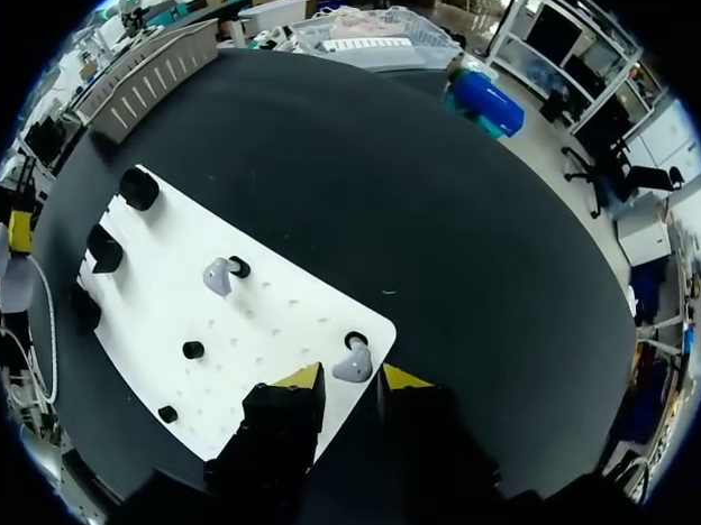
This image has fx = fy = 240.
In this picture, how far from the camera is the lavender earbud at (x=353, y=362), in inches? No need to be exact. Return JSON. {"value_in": 4}
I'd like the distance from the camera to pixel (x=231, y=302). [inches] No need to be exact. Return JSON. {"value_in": 5}
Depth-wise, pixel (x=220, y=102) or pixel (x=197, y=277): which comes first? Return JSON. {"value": "pixel (x=197, y=277)"}
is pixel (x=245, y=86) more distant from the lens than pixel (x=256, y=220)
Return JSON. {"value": true}
